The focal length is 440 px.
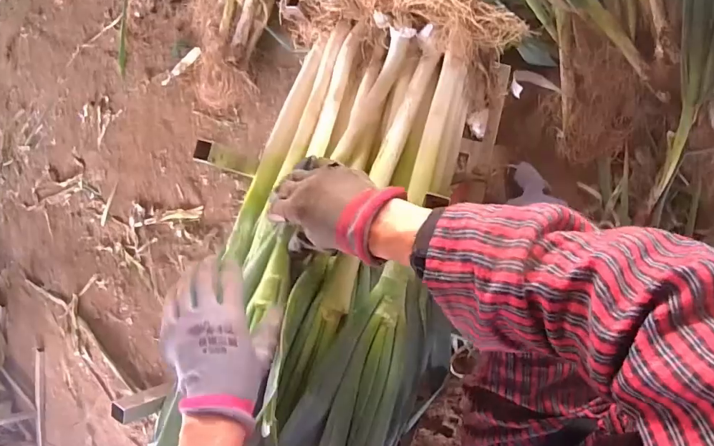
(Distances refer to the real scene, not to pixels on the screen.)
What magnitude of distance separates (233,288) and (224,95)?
2.455ft

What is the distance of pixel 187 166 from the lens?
3.413 feet

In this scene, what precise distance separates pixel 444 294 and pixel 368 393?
18.2cm

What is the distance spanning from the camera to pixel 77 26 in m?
1.304

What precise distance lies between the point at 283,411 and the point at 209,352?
0.418 ft

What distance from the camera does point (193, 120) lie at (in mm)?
1045

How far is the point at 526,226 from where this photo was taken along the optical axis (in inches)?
11.27

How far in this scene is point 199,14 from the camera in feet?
3.449

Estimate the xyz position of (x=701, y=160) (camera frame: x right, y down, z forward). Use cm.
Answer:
(62.3, -11.1, 61.6)

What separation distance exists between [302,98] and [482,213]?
14.40 inches

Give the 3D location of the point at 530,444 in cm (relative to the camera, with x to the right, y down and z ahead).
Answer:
(16.9, 22.5, 37.8)

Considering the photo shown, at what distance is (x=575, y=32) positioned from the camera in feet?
2.282

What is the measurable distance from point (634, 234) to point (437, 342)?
0.399 meters

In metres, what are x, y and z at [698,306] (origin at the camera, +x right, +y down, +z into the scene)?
(0.187, 0.048, 0.187)

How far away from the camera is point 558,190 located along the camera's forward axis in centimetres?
78.2

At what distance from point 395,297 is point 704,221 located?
654 mm

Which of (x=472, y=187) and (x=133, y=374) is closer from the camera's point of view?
(x=472, y=187)

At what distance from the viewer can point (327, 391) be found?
0.443 m

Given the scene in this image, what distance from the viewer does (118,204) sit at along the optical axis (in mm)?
1120
